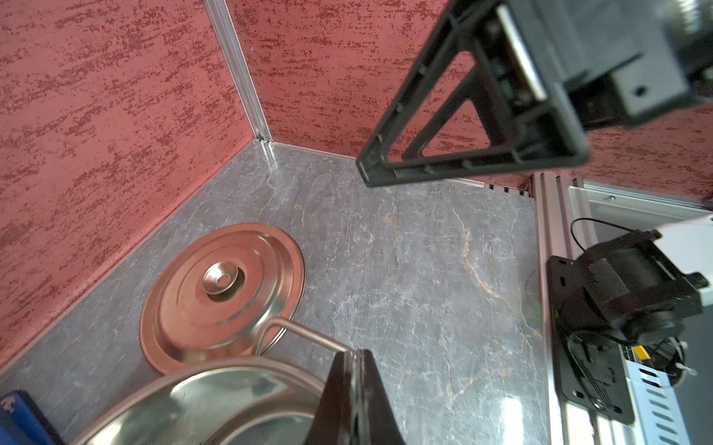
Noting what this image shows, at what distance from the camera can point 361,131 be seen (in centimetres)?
64.8

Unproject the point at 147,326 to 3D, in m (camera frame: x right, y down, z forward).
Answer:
(-0.322, 0.154, 0.390)

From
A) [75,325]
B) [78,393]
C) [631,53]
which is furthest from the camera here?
[75,325]

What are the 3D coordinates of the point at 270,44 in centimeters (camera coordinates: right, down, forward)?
(-19.4, -38.5, 58.4)

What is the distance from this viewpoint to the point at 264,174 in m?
0.617

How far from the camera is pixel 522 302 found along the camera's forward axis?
0.377m

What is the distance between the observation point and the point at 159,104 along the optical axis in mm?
507

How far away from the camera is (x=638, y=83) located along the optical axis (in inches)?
2.95

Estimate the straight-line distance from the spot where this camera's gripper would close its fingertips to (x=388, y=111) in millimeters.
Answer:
95

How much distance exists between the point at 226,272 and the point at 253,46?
512mm

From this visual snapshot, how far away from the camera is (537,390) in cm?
30.8

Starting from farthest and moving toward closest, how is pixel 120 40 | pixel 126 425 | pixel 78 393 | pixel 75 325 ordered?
1. pixel 120 40
2. pixel 75 325
3. pixel 78 393
4. pixel 126 425

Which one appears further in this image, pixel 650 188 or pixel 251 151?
pixel 251 151

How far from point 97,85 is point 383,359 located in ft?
2.017

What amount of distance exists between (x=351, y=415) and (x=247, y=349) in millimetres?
348

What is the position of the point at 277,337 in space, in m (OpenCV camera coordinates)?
(-0.112, 0.161, 0.368)

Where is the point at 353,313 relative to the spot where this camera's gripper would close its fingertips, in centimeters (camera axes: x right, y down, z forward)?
(-0.1, 8.3, 29.0)

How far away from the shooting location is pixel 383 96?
564 mm

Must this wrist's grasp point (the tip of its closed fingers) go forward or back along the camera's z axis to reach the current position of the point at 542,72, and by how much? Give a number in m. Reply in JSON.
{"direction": "back", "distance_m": 0.024}

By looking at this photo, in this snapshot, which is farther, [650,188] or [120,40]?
[650,188]

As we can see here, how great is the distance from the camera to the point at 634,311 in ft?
0.763

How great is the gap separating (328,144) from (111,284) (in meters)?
0.551

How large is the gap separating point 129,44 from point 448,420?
0.741 metres

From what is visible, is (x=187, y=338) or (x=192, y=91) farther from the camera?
(x=192, y=91)

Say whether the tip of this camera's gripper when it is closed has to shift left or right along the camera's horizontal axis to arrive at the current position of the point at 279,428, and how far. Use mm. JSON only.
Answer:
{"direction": "left", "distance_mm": 89}

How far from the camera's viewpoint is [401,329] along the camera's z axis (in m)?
0.365

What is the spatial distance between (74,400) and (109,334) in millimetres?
81
